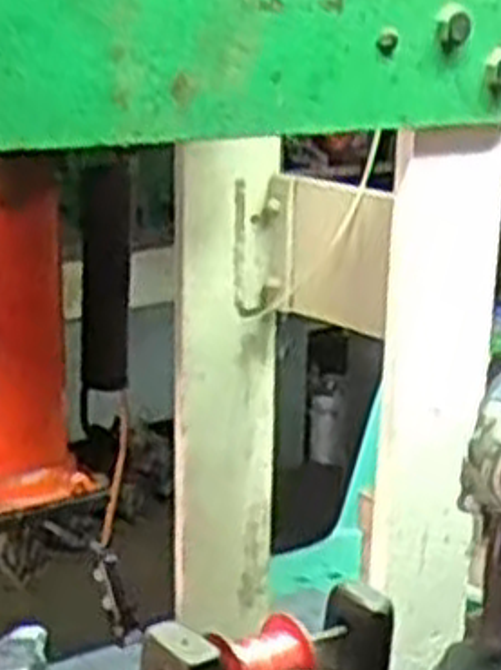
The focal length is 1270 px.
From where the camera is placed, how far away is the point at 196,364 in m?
1.287

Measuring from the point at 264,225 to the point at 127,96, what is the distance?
48.7 centimetres

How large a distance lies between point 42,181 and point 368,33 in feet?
0.819

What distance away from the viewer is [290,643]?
0.753 m

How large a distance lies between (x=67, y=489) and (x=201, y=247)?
37.5cm

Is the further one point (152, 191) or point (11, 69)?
point (152, 191)

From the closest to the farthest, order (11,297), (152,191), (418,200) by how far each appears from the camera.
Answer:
(11,297) < (418,200) < (152,191)

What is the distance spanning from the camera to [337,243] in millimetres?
1234

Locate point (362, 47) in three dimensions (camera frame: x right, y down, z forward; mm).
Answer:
(78, -197, 904)

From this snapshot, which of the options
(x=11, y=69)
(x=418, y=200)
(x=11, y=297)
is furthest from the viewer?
(x=418, y=200)

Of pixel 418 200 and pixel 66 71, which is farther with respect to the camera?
pixel 418 200

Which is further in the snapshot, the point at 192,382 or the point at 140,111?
the point at 192,382

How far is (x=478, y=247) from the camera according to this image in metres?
1.051

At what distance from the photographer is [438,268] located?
3.460 ft

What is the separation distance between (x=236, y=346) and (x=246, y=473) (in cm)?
14.8

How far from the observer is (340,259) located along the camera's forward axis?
4.061 ft

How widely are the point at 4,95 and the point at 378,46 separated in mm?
297

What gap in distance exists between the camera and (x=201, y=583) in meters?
1.381

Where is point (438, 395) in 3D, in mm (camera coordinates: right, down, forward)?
(162, 53, 1096)

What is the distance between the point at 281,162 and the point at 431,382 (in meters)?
0.283

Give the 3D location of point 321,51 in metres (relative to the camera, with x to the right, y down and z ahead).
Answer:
(0.048, -0.190, 0.881)

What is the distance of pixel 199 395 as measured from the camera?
129.7 centimetres
